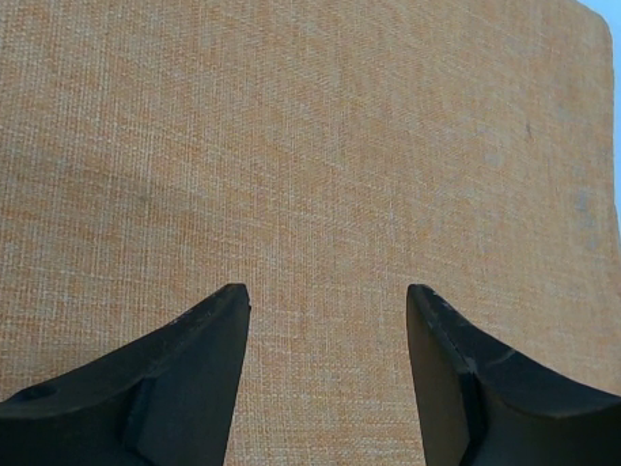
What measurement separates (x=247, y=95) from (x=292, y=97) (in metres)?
0.025

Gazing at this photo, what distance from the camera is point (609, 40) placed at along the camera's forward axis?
0.428 metres

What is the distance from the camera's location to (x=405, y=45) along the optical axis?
312 millimetres

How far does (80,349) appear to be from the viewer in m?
0.183

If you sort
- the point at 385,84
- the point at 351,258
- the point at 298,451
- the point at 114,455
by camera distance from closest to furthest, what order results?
the point at 114,455
the point at 298,451
the point at 351,258
the point at 385,84

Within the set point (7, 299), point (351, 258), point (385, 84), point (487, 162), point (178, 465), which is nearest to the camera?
point (178, 465)

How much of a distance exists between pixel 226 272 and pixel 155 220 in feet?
0.112

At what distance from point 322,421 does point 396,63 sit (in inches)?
7.86

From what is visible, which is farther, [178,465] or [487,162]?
[487,162]

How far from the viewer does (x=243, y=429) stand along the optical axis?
0.207 meters

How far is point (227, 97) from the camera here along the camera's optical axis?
0.237m

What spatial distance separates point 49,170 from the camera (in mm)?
190

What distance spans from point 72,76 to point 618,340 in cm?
37.7

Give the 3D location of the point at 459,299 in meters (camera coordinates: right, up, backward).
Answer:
(0.083, -0.037, -0.290)

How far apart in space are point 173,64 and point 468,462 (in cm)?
19.8

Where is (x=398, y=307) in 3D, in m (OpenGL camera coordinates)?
(0.045, -0.038, -0.265)

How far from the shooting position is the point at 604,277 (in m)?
0.374

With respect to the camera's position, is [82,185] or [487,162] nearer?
[82,185]

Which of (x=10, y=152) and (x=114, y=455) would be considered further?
(x=10, y=152)

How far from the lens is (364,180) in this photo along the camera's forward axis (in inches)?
10.69

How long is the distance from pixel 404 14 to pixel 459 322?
257 millimetres

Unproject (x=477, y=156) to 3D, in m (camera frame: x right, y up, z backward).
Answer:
(0.105, 0.048, -0.327)

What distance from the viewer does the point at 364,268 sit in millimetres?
259
